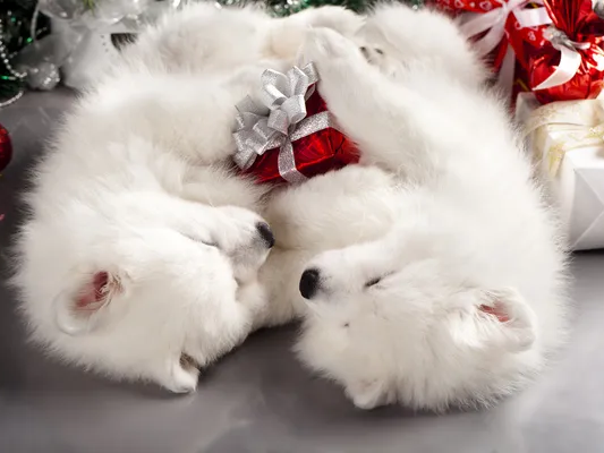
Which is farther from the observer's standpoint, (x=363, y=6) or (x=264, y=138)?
(x=363, y=6)

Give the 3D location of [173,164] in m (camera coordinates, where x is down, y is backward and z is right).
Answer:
(-0.19, -2.14, -0.39)

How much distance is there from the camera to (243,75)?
236 cm

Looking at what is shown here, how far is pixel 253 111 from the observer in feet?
7.34

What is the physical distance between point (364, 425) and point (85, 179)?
1.05 m

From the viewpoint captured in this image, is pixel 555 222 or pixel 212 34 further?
pixel 212 34

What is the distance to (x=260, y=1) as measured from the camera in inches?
119

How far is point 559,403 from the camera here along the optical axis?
1816mm

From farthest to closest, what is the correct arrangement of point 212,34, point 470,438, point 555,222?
point 212,34 → point 555,222 → point 470,438

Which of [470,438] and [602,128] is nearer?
[470,438]

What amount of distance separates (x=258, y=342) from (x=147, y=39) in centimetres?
126

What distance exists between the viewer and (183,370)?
1849mm

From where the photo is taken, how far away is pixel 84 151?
2.15 metres

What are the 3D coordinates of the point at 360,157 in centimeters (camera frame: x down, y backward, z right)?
(-21, -219, 18)

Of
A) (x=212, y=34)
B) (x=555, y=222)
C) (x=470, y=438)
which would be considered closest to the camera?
(x=470, y=438)

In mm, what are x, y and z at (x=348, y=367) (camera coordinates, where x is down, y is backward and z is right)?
(366, -1816, 121)

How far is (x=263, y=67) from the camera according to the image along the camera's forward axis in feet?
7.97

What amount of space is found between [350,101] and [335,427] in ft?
3.14

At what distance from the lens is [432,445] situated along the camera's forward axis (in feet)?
5.58

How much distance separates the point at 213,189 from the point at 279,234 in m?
0.25

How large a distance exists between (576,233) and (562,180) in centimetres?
19

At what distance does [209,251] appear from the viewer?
5.96 feet

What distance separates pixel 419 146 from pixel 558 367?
722mm
